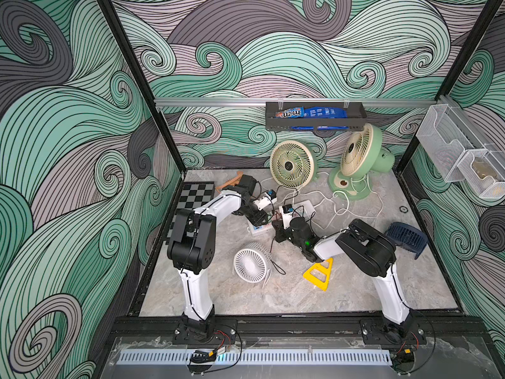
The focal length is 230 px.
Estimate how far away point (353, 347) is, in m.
0.722
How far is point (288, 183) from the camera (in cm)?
110.2
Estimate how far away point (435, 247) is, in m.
0.996
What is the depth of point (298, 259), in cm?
91.3
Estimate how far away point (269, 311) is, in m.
0.792
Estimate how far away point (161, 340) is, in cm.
73.0
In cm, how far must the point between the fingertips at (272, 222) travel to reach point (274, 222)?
2.7
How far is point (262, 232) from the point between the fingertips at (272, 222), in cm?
6.1
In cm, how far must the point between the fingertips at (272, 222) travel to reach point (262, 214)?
12.7
